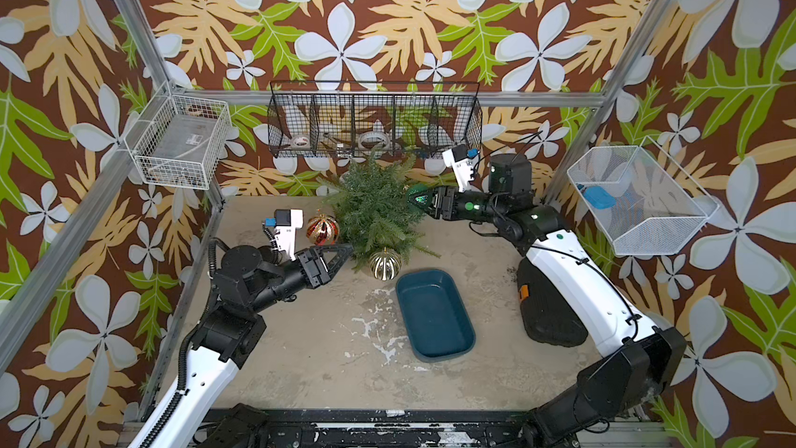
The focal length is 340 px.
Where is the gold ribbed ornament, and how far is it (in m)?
(385, 265), 0.754 m
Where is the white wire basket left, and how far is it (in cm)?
(176, 138), 87.6 cm
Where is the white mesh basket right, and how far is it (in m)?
(644, 207), 0.831 m
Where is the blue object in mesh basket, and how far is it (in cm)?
(600, 197), 87.7 cm
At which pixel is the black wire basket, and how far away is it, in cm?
(355, 118), 99.0 cm
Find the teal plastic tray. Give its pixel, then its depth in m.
(439, 325), 0.921 m
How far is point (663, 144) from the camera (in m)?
0.781
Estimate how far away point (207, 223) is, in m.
1.221
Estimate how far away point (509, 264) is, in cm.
106.0
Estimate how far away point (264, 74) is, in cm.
91.5
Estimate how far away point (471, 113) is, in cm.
96.7
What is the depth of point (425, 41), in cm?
85.0
